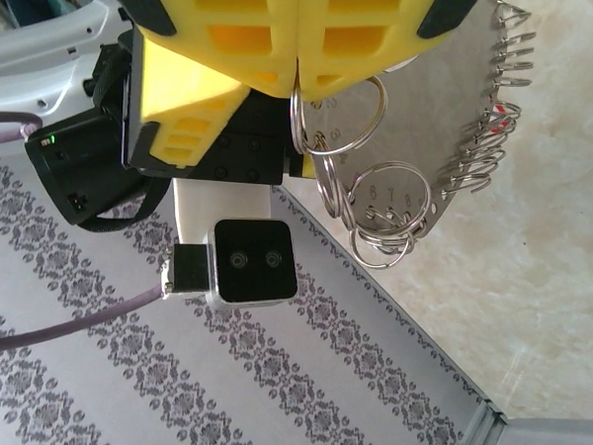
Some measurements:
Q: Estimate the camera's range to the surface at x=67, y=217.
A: 0.232 meters
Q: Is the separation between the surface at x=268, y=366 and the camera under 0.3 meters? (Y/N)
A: N
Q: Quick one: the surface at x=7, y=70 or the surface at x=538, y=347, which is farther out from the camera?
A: the surface at x=538, y=347
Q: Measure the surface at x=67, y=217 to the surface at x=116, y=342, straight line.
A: 0.427 meters
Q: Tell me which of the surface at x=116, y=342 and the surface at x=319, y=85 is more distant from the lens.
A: the surface at x=116, y=342
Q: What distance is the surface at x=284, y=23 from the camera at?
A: 0.061 meters
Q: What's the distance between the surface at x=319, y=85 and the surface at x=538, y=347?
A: 0.550 meters
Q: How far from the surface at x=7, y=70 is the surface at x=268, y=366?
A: 0.523 meters
